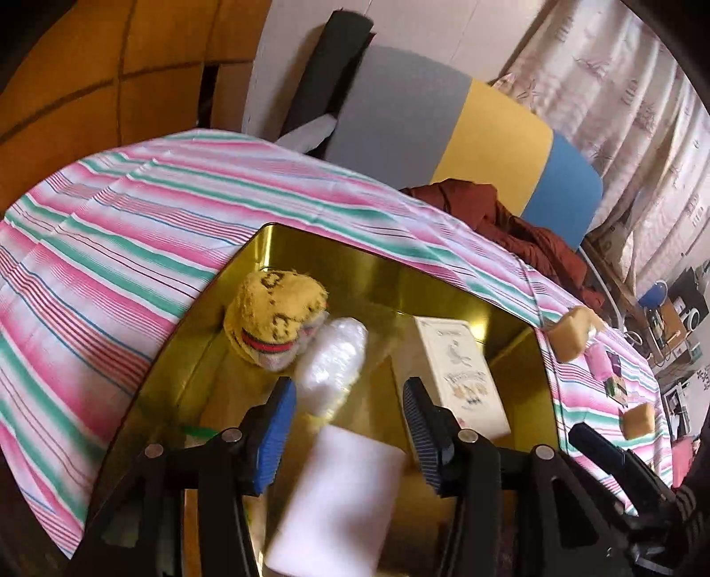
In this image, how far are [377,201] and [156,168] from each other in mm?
355

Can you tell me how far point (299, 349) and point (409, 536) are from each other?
146mm

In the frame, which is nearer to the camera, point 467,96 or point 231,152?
point 231,152

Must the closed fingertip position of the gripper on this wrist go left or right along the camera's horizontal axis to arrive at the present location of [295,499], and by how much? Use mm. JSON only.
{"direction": "left", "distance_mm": 27}

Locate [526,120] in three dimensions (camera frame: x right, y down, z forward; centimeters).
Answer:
(63.4, -67.6, 63.4)

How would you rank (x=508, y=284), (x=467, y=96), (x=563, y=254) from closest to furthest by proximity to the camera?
(x=508, y=284), (x=563, y=254), (x=467, y=96)

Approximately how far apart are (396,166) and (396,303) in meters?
0.759

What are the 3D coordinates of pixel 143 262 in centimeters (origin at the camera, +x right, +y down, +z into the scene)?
(-19.4, -4.6, 20.2)

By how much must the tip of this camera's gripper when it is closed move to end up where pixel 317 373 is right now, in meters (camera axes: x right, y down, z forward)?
(-0.018, 0.002, 0.026)

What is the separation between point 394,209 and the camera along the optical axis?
371 mm

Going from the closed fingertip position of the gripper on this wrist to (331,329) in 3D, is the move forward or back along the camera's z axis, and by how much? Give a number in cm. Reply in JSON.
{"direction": "forward", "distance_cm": 4.8}

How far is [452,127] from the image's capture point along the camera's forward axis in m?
0.704

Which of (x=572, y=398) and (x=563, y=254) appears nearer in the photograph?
(x=572, y=398)

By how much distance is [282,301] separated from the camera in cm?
14.8

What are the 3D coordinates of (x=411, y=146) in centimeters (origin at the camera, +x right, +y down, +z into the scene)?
(20.8, -54.3, 77.0)

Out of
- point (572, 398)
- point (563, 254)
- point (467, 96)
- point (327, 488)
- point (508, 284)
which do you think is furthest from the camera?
point (467, 96)

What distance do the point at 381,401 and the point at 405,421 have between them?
0.077ft

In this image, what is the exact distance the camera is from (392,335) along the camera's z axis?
0.232 m

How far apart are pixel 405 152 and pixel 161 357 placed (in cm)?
91.2

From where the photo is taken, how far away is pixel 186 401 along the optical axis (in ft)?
0.485

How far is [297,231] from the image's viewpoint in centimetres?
21.2

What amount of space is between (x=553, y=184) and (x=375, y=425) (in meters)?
1.092

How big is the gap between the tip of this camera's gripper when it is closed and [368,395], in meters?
0.068

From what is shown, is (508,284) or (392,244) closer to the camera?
(392,244)

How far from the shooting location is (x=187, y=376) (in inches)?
5.93

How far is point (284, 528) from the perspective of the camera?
10.1 cm

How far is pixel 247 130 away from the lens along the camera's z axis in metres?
1.039
